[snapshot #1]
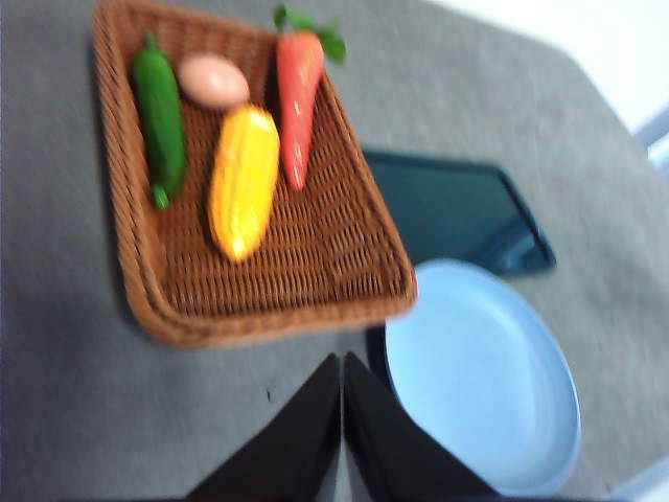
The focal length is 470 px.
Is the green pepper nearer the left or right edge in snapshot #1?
Left.
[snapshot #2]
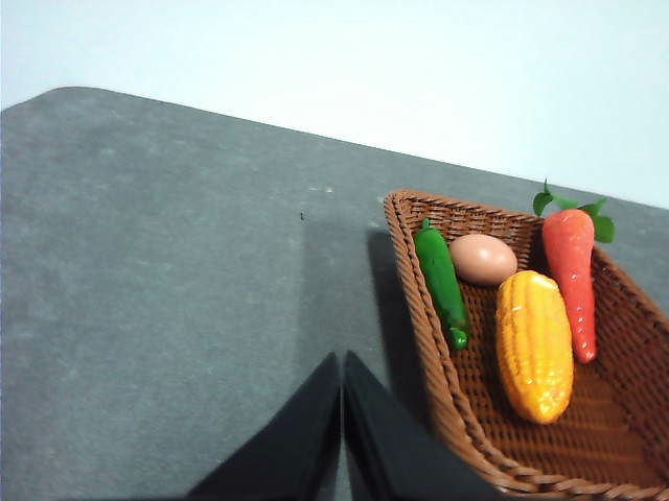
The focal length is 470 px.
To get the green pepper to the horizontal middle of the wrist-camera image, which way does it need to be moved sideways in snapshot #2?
Left.
